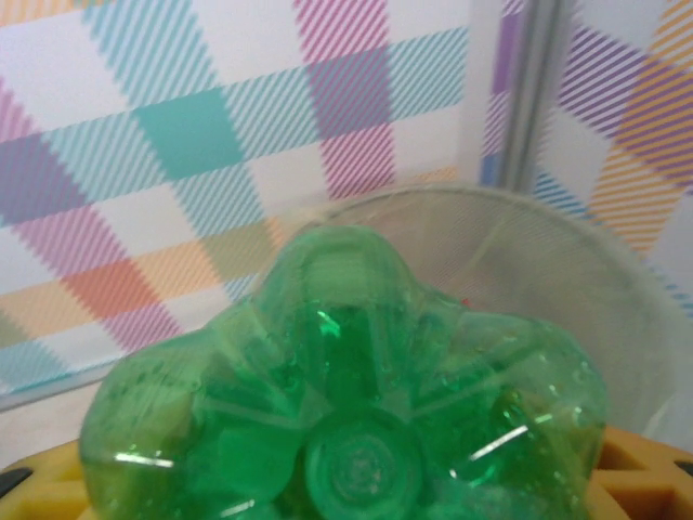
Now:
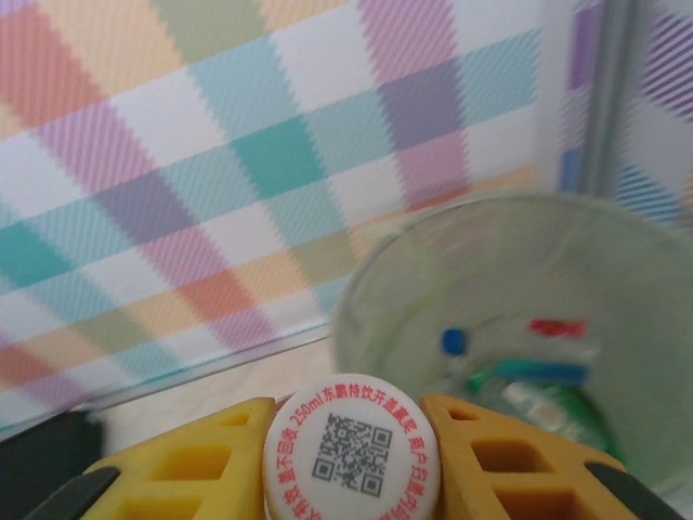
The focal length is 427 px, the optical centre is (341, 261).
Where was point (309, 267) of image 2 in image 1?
[222, 260]
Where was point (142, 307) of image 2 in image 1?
[16, 300]
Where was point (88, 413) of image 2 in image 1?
out of view
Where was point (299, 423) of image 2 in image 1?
moved
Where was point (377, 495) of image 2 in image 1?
moved
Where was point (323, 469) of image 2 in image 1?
moved
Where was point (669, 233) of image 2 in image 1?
[588, 230]
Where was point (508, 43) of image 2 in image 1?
[438, 38]
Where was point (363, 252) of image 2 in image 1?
[282, 247]
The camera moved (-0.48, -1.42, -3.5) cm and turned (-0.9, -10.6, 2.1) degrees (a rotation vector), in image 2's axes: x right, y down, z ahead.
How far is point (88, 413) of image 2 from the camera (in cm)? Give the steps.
Match in image 1: out of view, so can't triangulate
Depth: about 65.2 cm
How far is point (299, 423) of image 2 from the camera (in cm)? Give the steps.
Match in image 1: it moved, so can't triangulate
Depth: about 7.1 cm
